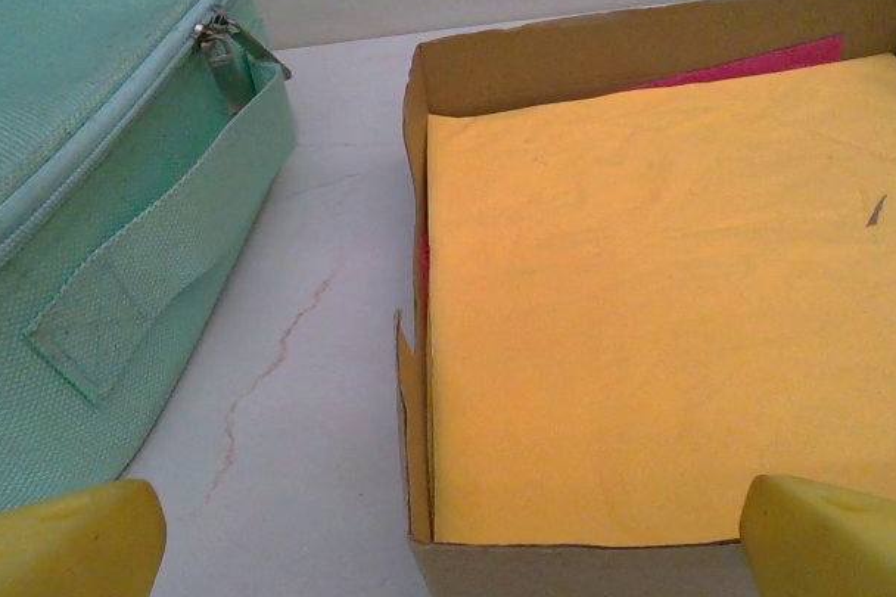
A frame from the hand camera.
How far is the mint zip bag near [71, 161] from the tool's pointing line, up or down, in the wrist camera image? Answer: Up by 1.5 inches.
Is the mint zip bag near [71, 161] further left than the gripper is? True or false? Answer: True.
How far is the mint zip bag near [71, 161] in front of your fingers, counting only the direction they point? Answer: 3.3 inches.
